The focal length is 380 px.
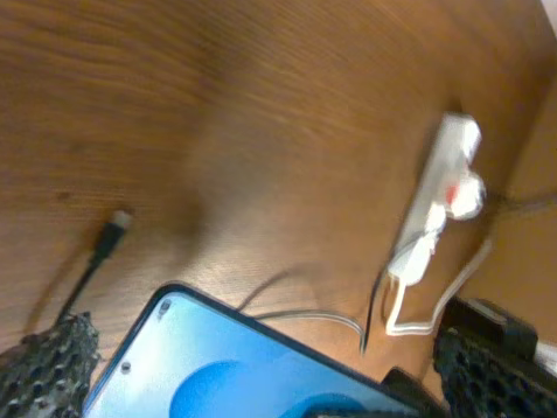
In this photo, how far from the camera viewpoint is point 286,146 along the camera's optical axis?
276 mm

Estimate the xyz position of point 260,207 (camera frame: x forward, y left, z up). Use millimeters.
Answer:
(281, 13, 1)

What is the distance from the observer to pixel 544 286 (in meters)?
0.710

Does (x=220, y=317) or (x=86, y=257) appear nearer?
(x=220, y=317)

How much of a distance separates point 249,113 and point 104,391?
17.0cm

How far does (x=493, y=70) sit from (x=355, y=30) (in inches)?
11.92

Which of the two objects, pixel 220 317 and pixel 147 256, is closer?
pixel 220 317

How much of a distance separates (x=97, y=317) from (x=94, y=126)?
0.111m

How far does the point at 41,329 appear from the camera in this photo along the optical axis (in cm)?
19.8

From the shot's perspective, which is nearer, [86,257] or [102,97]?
[102,97]

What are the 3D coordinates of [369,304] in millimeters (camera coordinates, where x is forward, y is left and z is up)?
(483, -116, -121)

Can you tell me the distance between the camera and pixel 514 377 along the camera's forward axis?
0.071 m

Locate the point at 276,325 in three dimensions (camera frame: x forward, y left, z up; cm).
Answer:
(35.2, 0.2, -10.8)

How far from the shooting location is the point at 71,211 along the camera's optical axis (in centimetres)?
18.7

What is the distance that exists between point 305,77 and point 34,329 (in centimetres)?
22.4

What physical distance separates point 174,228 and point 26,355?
0.542 feet

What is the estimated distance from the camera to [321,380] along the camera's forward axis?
0.572 feet

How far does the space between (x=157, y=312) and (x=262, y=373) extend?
0.177ft

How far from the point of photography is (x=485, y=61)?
1.505ft

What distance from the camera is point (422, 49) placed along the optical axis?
1.157 feet

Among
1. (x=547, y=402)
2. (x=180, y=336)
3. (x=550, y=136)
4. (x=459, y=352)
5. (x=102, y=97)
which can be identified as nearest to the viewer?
(x=547, y=402)

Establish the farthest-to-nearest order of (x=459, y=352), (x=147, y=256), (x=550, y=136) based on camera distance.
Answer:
(x=550, y=136) > (x=147, y=256) > (x=459, y=352)

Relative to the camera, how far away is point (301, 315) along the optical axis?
378 mm
